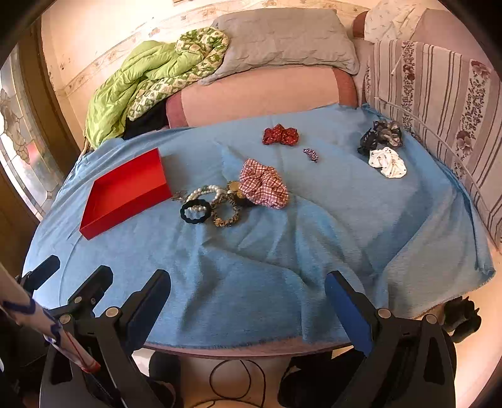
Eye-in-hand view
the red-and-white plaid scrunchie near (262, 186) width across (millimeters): 84
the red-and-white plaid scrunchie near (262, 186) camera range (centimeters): 29
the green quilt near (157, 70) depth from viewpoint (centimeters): 58
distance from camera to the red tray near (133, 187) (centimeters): 43
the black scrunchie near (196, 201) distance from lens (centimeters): 33
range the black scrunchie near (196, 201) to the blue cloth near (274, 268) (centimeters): 18
